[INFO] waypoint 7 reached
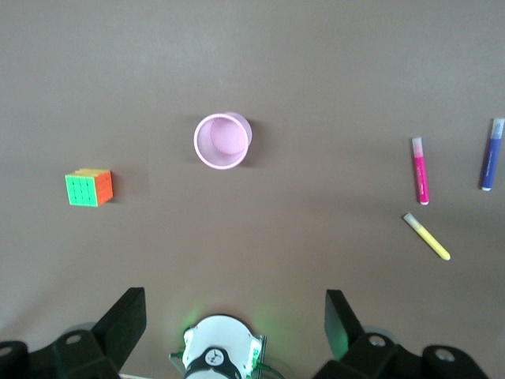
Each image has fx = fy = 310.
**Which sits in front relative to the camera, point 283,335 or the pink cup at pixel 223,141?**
the pink cup at pixel 223,141

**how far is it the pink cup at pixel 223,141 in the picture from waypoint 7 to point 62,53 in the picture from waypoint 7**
34.2 cm

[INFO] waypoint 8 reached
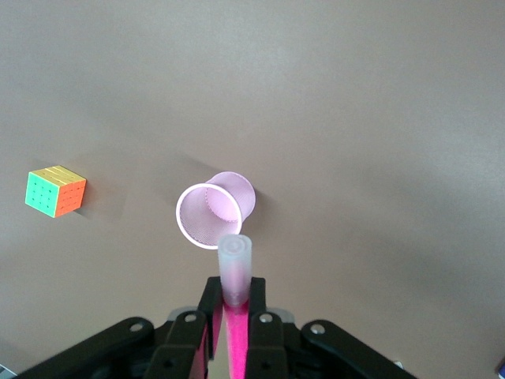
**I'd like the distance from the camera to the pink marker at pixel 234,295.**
15.1 cm

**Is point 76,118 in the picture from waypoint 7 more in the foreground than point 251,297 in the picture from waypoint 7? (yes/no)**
yes

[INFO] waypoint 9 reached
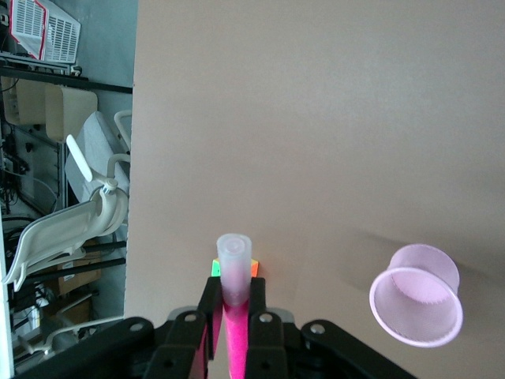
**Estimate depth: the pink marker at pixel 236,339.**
16.4 cm

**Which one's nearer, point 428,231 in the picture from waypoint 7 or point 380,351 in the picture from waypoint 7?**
point 380,351 in the picture from waypoint 7

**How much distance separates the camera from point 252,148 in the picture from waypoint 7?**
59.1 cm

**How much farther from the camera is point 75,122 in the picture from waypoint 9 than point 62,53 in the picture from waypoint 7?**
157.7 cm

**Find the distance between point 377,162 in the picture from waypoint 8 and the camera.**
41.9 cm

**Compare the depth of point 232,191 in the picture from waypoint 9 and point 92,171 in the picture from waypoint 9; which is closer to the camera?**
point 232,191 in the picture from waypoint 9

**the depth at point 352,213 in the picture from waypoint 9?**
44.4 cm

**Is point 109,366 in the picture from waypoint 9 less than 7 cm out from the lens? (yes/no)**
no

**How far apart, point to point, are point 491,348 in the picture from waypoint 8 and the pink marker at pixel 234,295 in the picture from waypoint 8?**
50.2 cm

